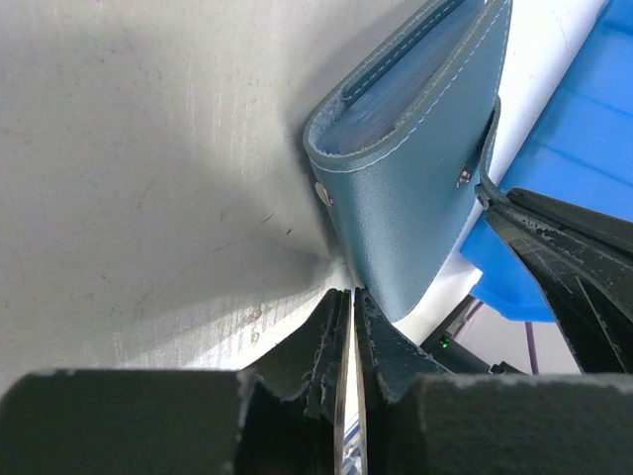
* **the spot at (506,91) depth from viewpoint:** 8 in
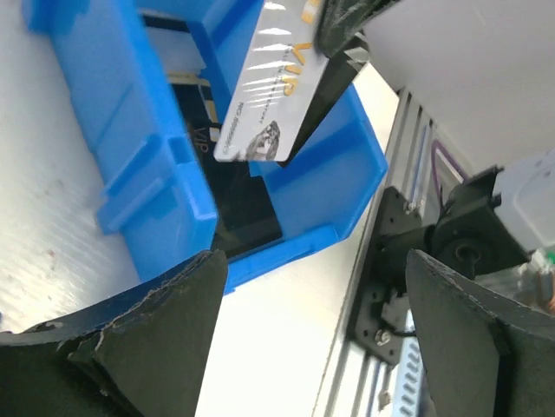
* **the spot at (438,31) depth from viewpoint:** 20 in
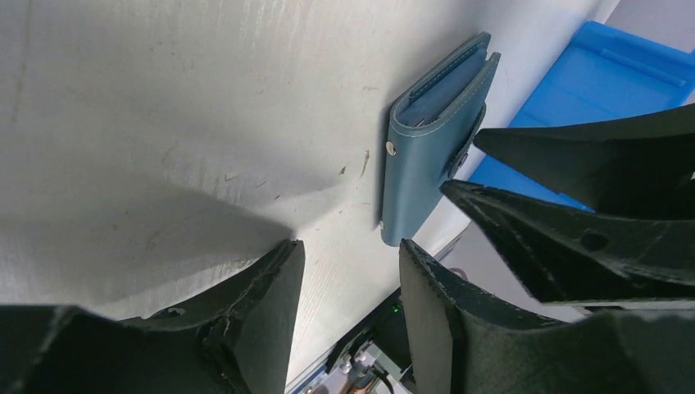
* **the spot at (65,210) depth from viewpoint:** 3 in
